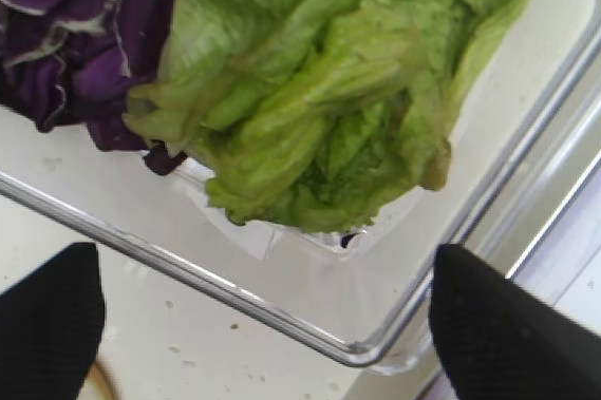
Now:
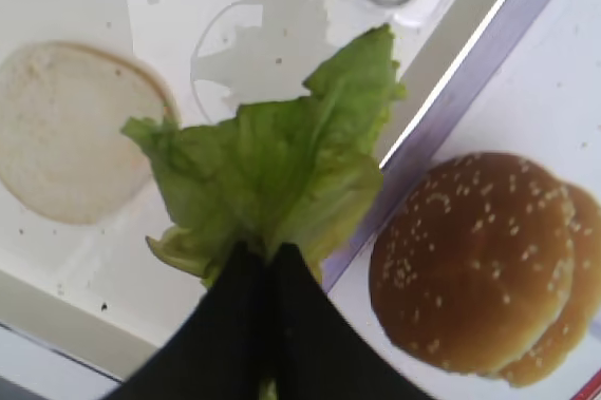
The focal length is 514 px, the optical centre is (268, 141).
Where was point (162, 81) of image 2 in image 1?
hidden
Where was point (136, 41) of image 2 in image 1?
hidden
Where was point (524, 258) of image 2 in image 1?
out of view
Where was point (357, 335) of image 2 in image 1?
on the gripper
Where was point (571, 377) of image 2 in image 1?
out of view
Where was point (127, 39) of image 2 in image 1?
hidden
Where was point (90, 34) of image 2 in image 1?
hidden
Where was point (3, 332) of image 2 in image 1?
out of view
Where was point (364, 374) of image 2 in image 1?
on the gripper
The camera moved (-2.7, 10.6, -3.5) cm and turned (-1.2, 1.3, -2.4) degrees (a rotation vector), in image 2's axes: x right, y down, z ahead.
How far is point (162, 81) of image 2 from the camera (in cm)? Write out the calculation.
Match in image 1: hidden, so can't triangulate
Depth by eye ≈ 24.5 cm
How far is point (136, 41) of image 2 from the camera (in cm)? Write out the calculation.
Match in image 1: hidden, so can't triangulate
Depth by eye ≈ 24.0 cm
